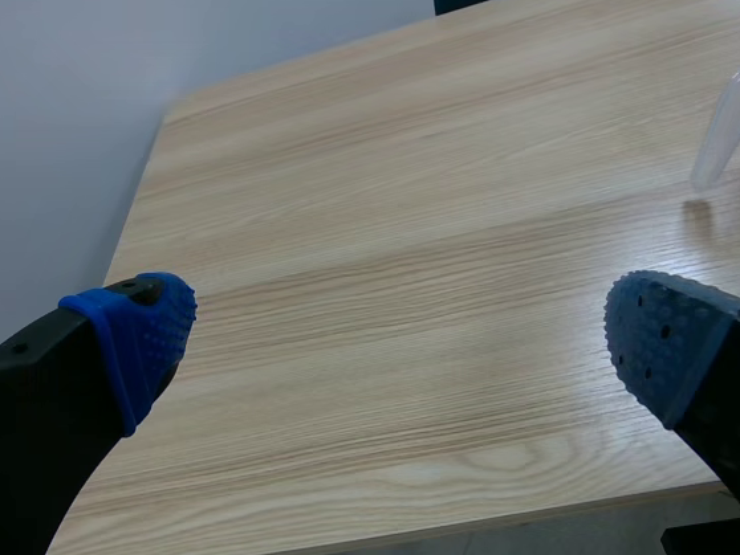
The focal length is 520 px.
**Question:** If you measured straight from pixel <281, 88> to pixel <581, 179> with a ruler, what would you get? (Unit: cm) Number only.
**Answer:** 38.8

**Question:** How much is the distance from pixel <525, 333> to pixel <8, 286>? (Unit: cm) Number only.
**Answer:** 54.2

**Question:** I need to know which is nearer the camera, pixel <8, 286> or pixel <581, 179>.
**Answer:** pixel <581, 179>

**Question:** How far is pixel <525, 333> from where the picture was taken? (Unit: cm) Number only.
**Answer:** 32.8

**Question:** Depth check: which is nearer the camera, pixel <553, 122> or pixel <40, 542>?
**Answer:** pixel <40, 542>

